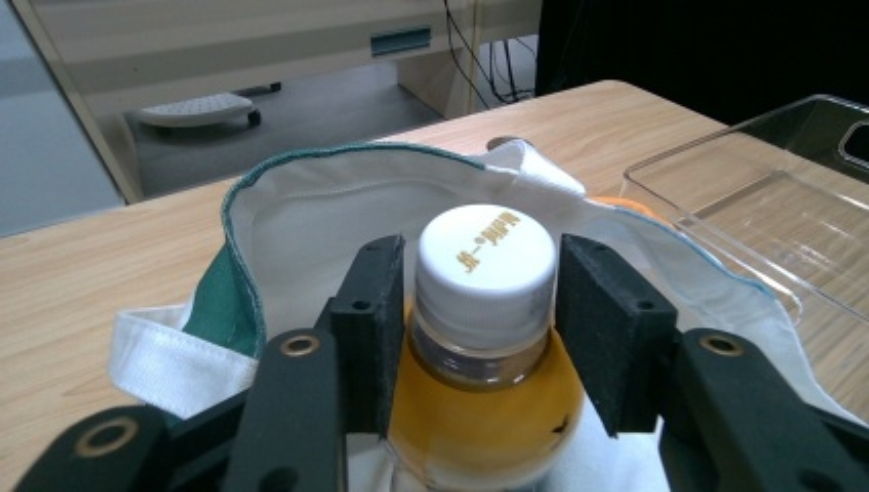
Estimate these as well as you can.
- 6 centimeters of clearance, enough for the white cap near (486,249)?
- Yes
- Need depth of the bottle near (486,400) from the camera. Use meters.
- 0.091 meters
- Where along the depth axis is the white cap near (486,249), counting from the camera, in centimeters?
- 9.1 centimeters
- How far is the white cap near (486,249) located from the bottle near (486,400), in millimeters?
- 31 millimeters
